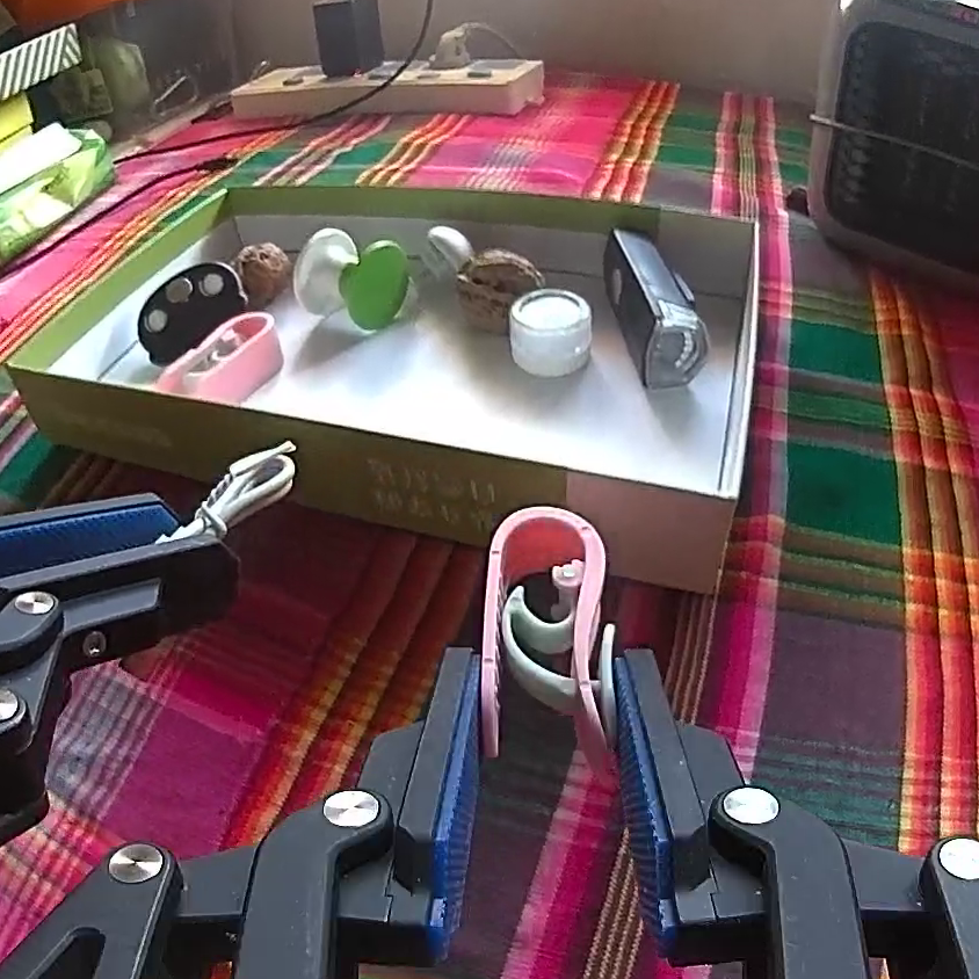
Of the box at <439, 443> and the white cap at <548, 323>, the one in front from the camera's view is the box.
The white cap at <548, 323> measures 2.6 cm across.
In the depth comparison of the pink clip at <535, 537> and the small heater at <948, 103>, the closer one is the pink clip.
